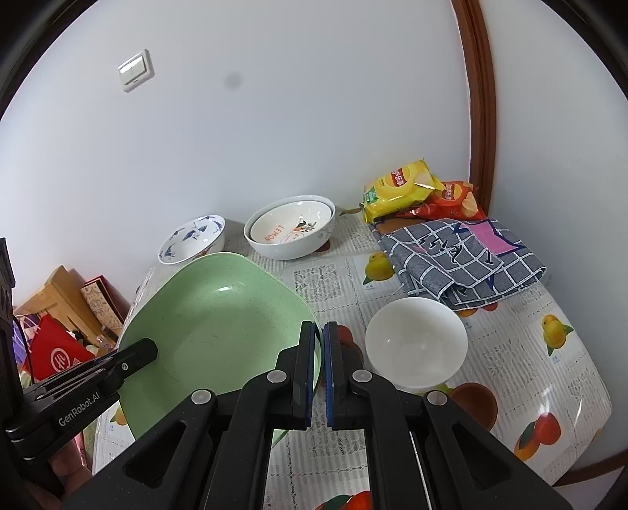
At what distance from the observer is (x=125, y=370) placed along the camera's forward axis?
0.116 metres

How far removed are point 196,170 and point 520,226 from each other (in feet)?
2.724

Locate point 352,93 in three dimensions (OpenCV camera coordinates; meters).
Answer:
(0.075, -0.387, 0.434)

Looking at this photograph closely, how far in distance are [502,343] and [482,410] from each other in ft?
0.384

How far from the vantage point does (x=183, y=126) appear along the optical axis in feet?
1.387

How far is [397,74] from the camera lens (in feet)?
1.324

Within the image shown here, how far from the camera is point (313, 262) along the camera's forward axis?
47.0cm

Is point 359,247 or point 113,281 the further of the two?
point 113,281

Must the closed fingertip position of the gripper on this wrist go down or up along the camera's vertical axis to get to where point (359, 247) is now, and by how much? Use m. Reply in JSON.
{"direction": "up", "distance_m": 0.077}

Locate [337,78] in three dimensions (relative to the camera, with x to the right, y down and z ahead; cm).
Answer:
(4.1, -41.2, 40.8)

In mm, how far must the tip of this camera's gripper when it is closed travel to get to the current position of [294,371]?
50

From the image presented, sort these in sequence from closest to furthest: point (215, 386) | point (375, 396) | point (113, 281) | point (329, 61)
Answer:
point (375, 396)
point (215, 386)
point (329, 61)
point (113, 281)

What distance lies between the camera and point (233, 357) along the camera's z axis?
14.3 cm

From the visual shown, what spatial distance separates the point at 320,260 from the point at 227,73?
46.0 cm

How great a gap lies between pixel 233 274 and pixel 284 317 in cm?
5.1

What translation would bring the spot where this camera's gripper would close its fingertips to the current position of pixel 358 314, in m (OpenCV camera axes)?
(0.060, 0.036, 0.236)

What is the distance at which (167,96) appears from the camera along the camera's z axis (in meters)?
0.366

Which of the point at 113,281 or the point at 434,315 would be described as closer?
the point at 434,315

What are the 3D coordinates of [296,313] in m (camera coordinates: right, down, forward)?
(-0.013, 0.028, 0.146)

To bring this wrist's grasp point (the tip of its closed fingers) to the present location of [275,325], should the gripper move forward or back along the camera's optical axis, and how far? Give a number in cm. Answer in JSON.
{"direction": "forward", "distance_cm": 2.2}

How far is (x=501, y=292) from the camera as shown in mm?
306

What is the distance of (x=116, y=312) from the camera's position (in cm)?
66.7

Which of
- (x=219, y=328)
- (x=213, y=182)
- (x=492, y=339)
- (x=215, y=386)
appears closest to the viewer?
(x=215, y=386)

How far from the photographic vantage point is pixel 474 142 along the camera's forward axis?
50.1 centimetres

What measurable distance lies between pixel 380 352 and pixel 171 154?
1.970 ft

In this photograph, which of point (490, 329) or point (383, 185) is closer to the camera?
point (490, 329)

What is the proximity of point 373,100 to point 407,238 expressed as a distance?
0.333m
